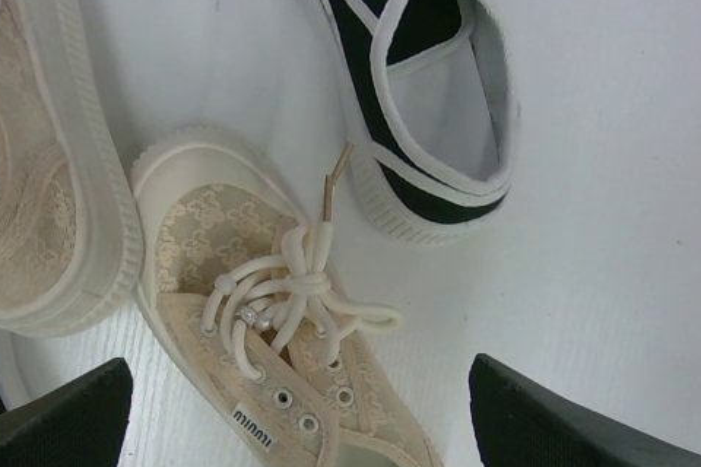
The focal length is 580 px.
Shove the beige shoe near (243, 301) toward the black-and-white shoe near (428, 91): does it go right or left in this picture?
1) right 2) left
1
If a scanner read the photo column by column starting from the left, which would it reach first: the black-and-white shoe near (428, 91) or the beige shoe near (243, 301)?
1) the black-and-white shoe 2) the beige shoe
2
